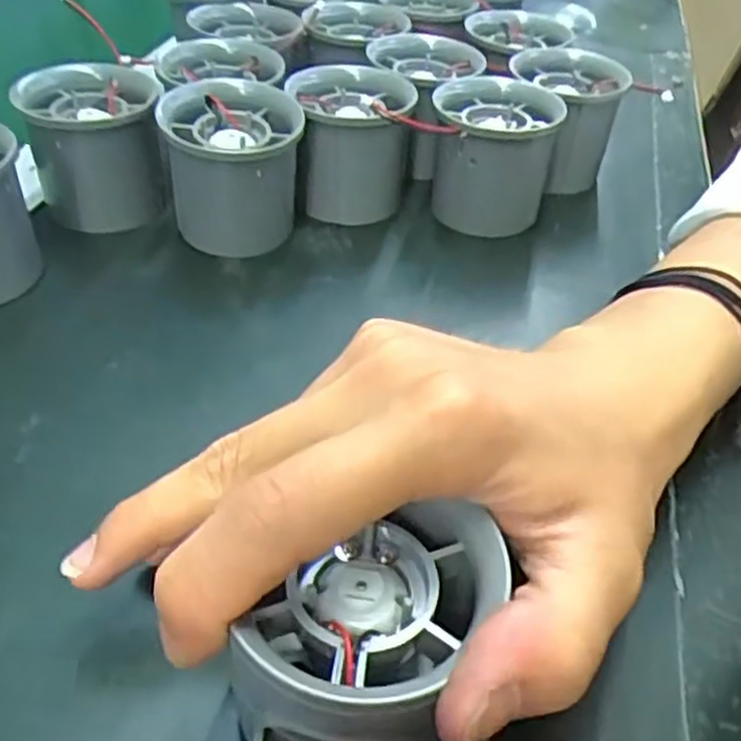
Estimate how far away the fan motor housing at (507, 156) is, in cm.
33.8
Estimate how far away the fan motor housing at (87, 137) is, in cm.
31.8
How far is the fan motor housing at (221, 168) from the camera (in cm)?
30.8
